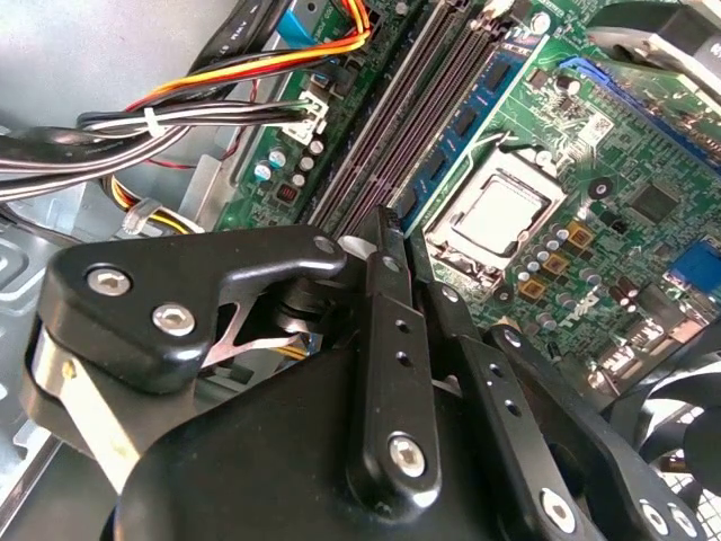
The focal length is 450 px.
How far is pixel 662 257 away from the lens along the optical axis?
0.788 ft

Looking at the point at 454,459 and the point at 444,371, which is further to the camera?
the point at 444,371

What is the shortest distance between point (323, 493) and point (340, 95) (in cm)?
15.7

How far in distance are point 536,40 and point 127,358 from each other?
14.6cm

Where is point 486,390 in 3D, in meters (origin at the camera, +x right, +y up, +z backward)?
(0.025, -0.024, -0.087)

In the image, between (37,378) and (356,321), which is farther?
(356,321)

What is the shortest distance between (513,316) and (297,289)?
0.602ft

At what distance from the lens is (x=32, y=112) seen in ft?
0.70

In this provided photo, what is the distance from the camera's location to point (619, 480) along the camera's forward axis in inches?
3.29

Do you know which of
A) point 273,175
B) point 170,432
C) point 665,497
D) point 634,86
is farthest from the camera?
point 273,175

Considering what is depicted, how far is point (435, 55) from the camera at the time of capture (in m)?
0.18

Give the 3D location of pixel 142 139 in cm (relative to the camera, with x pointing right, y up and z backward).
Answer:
(-7.5, 4.5, -15.4)

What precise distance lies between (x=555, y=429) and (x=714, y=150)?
0.481 feet

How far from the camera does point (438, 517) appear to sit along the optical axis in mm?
66

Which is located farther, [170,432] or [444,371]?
[444,371]

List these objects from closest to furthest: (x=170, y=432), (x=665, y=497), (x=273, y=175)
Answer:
(x=170, y=432) < (x=665, y=497) < (x=273, y=175)

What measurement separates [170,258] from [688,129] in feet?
0.62

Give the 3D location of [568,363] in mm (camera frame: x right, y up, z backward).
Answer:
(131, -61, -279)

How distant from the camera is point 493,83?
153 millimetres

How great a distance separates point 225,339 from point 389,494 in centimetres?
5.2

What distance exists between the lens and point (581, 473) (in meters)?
0.09

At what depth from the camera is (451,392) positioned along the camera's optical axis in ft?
0.31

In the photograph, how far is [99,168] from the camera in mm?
150
